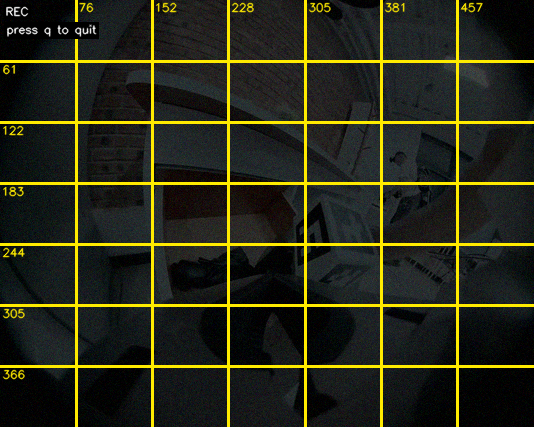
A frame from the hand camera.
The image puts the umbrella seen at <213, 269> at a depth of 7 inches.
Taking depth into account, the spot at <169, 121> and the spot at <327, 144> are 62 inches apart.
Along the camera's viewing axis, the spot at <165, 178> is 6 inches out.
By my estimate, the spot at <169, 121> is 4 inches from the camera.
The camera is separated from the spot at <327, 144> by 51 inches.
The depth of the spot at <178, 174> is 6 inches.
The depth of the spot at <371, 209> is 63 inches.
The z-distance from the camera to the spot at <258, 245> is 12 inches.
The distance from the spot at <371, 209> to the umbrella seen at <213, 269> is 85 inches.
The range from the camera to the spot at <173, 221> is 9 inches.
